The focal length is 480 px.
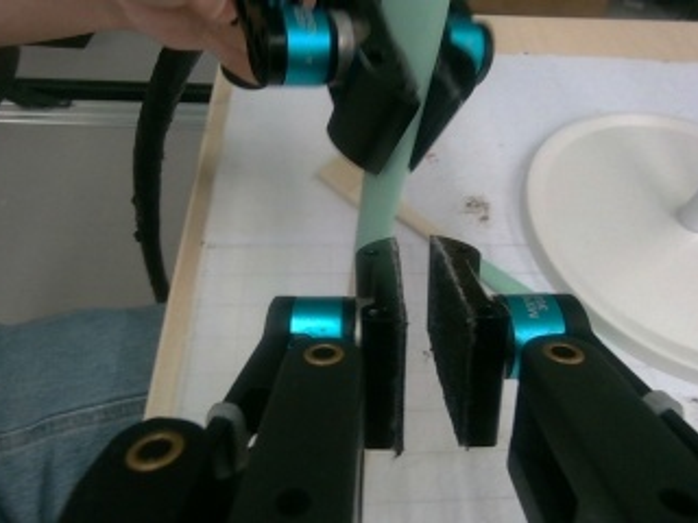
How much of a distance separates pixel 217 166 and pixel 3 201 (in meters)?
1.065

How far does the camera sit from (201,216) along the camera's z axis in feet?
0.967

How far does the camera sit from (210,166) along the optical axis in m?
0.320

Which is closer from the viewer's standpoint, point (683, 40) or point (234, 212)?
point (234, 212)

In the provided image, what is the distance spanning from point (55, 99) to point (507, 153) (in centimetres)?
139.0

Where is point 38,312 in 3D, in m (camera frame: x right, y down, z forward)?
(-0.614, 0.101, 0.952)

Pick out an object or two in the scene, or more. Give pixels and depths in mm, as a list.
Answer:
- handle (389, 186): 99 mm

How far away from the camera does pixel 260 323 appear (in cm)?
25.2

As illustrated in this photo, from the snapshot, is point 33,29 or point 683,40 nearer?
point 33,29

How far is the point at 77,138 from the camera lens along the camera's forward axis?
4.043 feet

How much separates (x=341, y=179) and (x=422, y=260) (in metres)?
0.077

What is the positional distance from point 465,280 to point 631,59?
0.434 m

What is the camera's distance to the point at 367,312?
8.3 cm

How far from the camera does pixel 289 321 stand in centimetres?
8.4

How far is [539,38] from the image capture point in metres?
0.430

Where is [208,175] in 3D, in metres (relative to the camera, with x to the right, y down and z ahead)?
(-0.093, -0.057, 0.315)

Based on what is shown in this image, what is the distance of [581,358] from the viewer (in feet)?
0.223

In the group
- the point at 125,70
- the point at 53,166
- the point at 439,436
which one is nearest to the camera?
the point at 439,436
